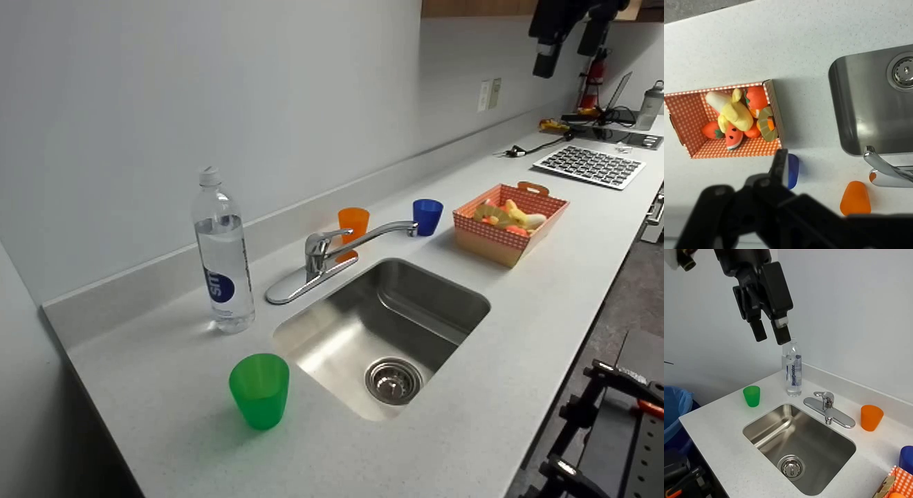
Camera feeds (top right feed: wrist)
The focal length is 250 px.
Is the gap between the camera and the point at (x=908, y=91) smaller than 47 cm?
No
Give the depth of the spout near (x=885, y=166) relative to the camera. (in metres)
Around 0.494 m
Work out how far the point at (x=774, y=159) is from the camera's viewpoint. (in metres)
Around 0.143 m
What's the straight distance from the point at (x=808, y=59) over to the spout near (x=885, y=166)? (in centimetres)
Around 28.8 cm
